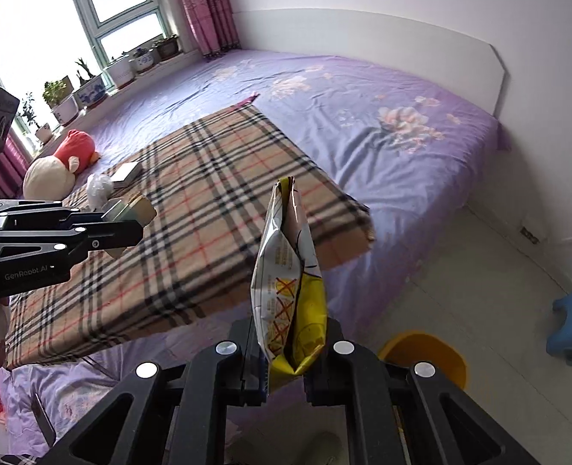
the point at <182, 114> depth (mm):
1126
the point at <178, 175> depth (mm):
340
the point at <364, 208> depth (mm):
244
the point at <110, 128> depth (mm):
1284
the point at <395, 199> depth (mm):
551
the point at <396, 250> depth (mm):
491
